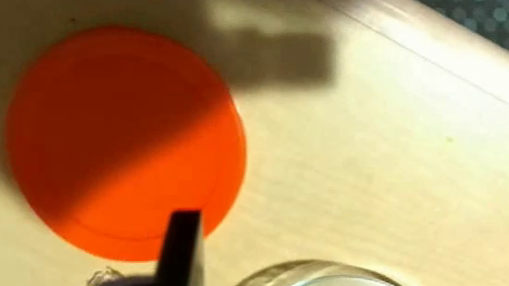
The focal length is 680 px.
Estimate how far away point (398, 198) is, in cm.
43.8
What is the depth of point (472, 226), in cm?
44.0
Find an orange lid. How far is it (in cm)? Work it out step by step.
Pixel: (126, 150)
Edge pixels: (22, 191), (228, 91)
Span in the image = sqrt((228 - 22)^2 + (191 - 91)^2) = 229 px
Real span ≈ 14.9 cm
Depth = focal length * real span / span in the image = 680 * 14.9 / 229 = 44.2 cm
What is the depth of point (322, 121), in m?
0.427
